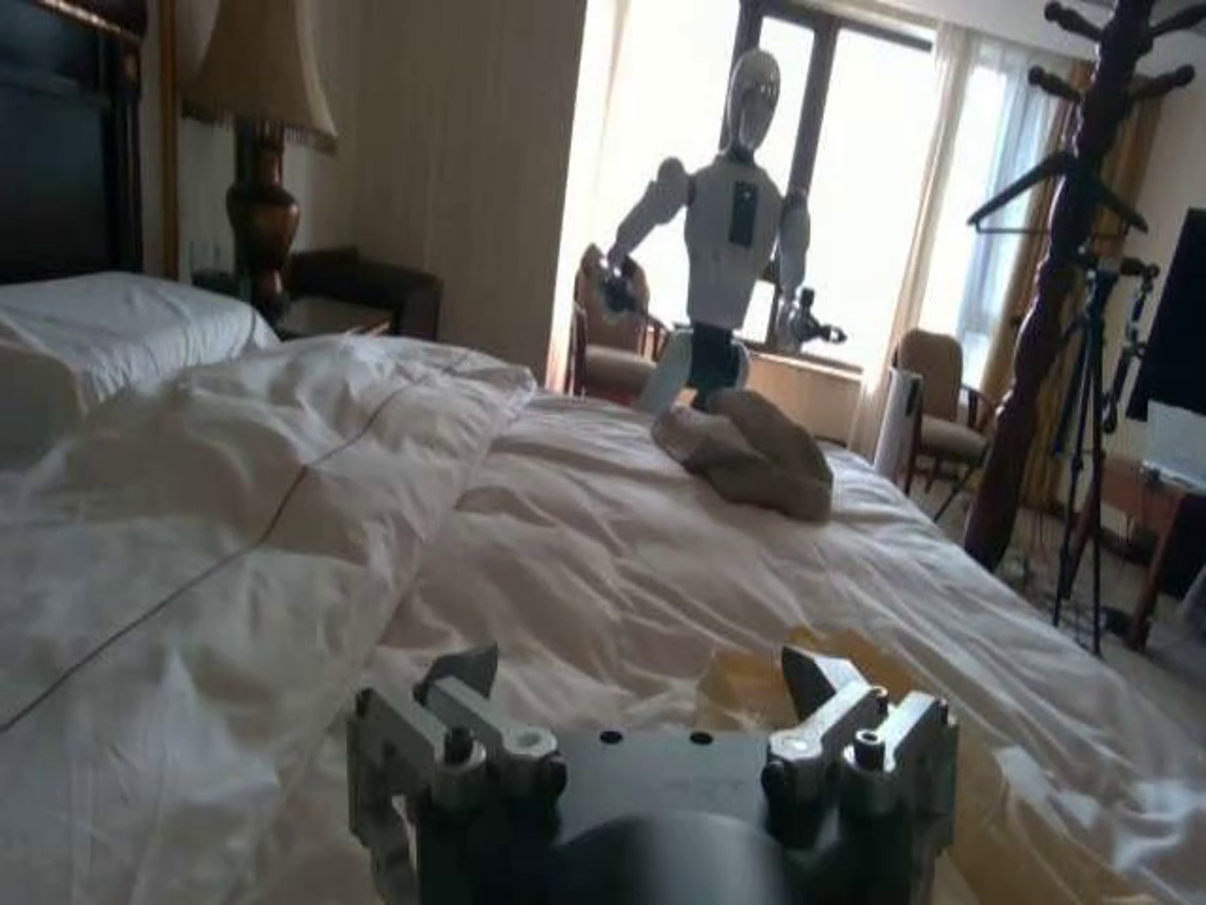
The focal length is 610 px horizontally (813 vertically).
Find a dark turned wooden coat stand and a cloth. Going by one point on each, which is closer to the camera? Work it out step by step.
Dark turned wooden coat stand: at (994, 491), depth ≈ 145.6 cm
Cloth: at (760, 460), depth ≈ 130.6 cm
Depths: 130.6 < 145.6
Answer: cloth
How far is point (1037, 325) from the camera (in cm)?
140.4
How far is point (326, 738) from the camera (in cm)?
55.4
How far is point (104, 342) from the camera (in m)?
1.053
